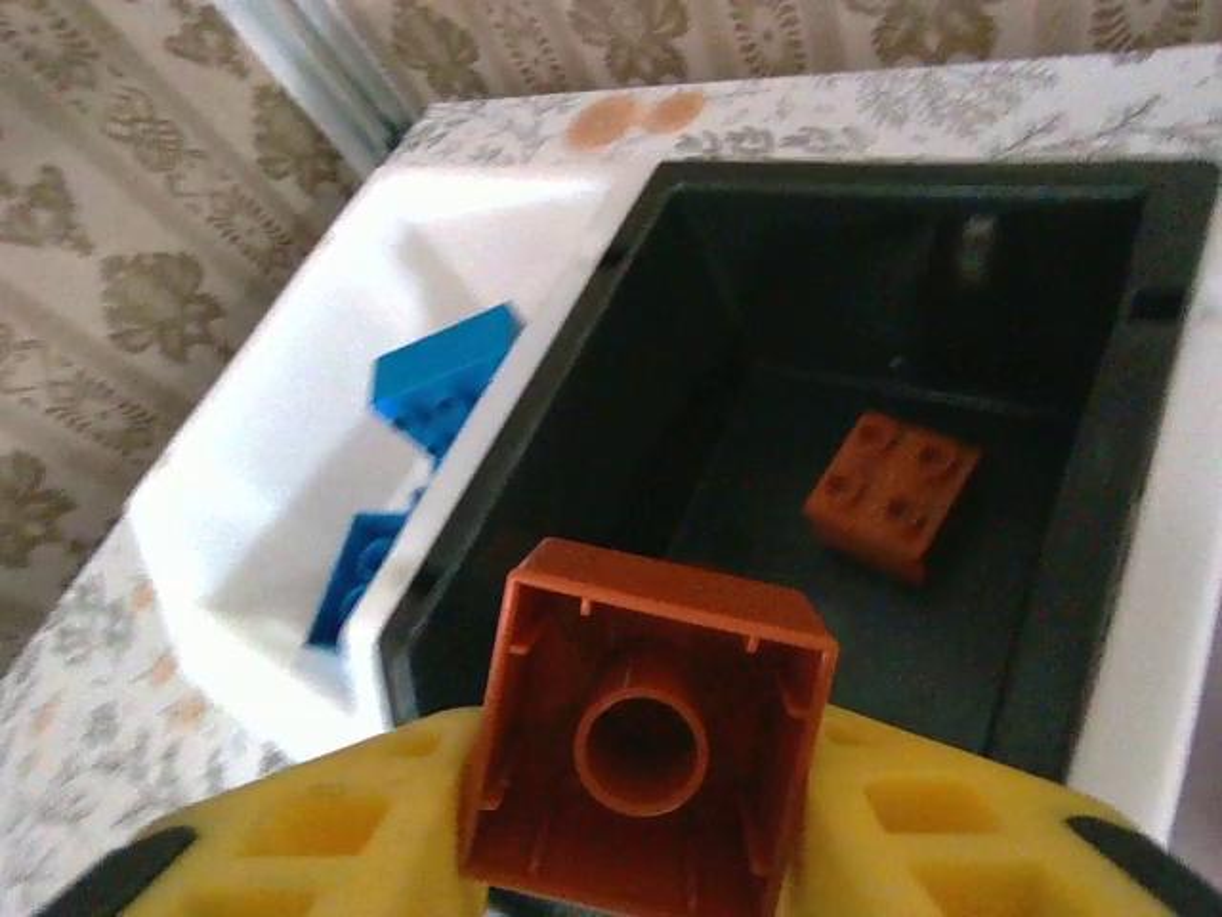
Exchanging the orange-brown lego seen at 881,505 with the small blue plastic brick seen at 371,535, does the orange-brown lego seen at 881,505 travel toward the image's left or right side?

left

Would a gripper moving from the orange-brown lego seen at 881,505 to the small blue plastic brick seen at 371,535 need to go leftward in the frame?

yes

